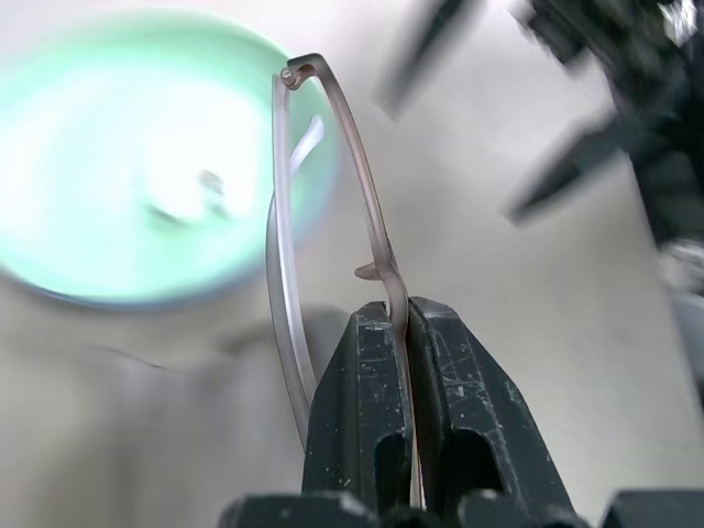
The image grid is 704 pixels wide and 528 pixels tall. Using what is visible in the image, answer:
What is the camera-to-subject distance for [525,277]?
233 mm

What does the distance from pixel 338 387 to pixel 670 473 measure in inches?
8.28

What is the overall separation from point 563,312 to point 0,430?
26.7 centimetres

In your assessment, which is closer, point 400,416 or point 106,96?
point 400,416

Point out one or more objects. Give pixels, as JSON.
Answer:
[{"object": "wire-frame glasses", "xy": [366, 180]}]

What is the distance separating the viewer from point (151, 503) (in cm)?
17.4

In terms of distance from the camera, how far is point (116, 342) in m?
0.198

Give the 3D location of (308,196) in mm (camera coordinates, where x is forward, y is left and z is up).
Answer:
(237, 24, 38)

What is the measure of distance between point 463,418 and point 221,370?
15.6cm

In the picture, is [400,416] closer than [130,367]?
Yes

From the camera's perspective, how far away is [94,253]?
0.682 ft

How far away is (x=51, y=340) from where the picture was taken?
0.196 m

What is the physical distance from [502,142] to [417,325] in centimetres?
22.3

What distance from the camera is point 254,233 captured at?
22.1 centimetres

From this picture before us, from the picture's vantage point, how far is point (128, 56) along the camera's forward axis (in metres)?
0.271

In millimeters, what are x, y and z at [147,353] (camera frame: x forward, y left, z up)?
(197, 93, -40)

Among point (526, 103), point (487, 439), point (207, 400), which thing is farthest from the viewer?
point (526, 103)

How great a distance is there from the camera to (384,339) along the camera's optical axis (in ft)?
0.252
